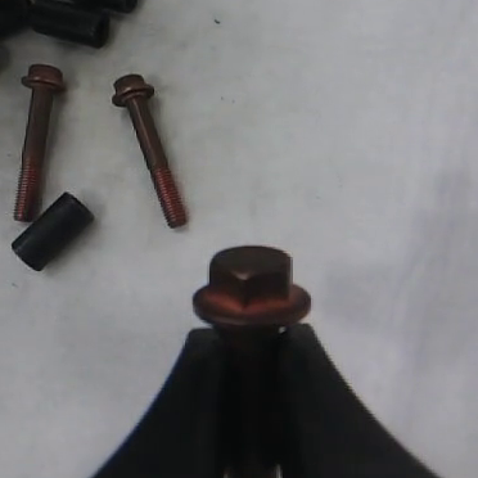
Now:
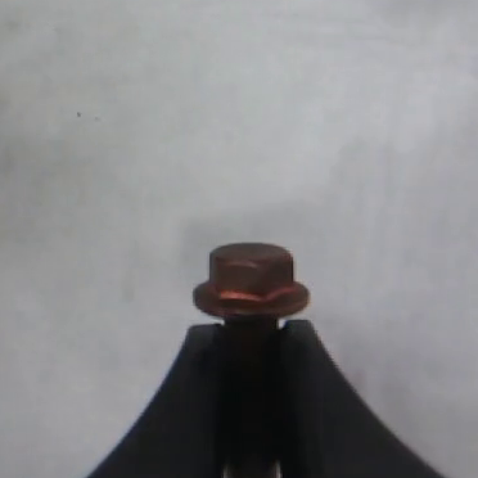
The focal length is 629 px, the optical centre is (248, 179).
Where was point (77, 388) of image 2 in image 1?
hidden
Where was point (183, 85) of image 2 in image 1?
[289, 81]
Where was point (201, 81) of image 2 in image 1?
[301, 79]
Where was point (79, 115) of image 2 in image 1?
[222, 99]
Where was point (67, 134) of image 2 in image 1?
[214, 111]
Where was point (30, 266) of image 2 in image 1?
[187, 195]
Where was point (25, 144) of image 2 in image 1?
[187, 117]
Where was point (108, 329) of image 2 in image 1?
hidden
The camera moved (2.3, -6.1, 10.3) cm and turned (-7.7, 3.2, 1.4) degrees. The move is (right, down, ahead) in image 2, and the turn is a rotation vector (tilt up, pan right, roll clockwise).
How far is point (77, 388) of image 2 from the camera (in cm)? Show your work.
Same point in image 1: hidden, so can't triangulate
Depth ≈ 20.1 cm
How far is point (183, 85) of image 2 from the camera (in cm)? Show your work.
Same point in image 1: (289, 81)
Lens distortion: small
Without the rotation = (289, 81) rotated by (7.7, -3.2, -1.4) degrees = (251, -8)
Disparity in y = -8 - 85 = -93 px
Pixels from centre = -8 - 179 = -187 px
Depth = (focal length * move down - pixels from centre * move ahead) / disparity = (629 * (-6.1) - (-187) * 10.3) / (-93) = (-3836.9 - (-1926.1)) / (-93) = -1910.8 / (-93) = 20.5 cm
